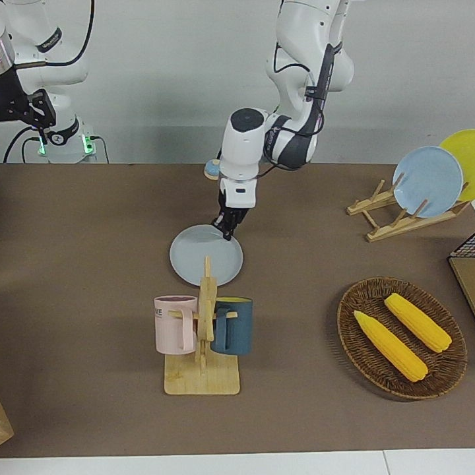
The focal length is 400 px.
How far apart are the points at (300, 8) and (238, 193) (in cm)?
38.6
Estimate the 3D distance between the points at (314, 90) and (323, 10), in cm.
15.1
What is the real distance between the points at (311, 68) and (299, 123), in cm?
11.0
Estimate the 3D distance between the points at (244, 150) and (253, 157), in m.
0.03
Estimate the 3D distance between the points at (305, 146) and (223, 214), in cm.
24.7
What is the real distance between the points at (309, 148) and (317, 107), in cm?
8.3
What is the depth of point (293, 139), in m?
0.85
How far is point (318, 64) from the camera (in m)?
0.82
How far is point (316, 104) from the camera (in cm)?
84.1
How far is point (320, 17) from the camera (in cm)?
80.7
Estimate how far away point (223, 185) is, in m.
0.90
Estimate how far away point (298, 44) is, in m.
0.83
